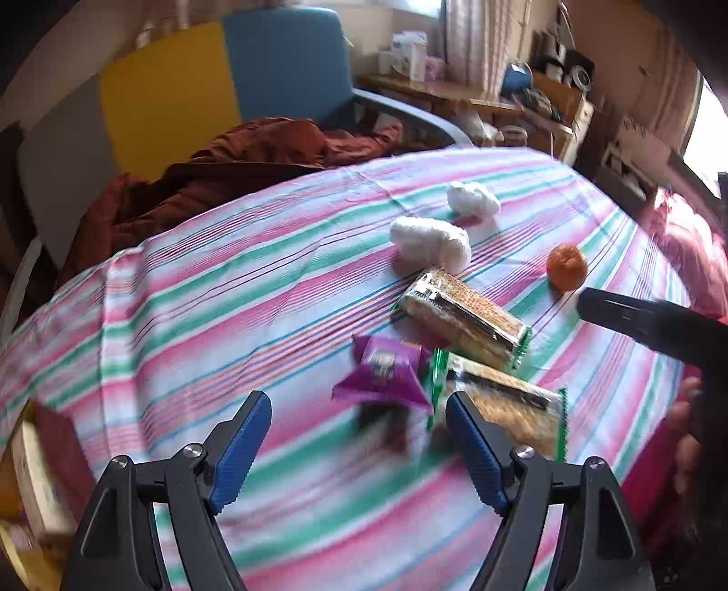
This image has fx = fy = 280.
the purple packet at 382,371 distance from viewpoint: 15.4 cm
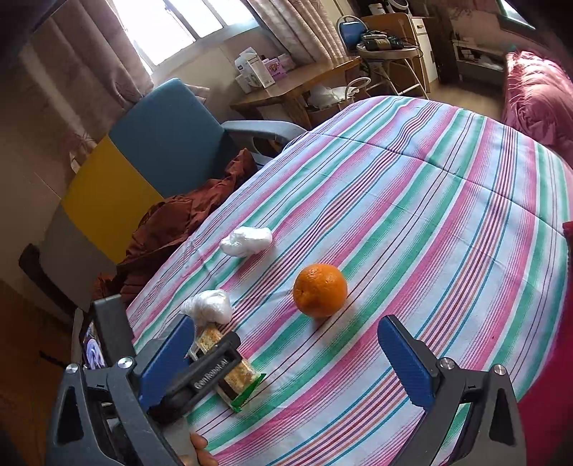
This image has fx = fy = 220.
pixel 184,158 distance from viewpoint: 76.3 cm
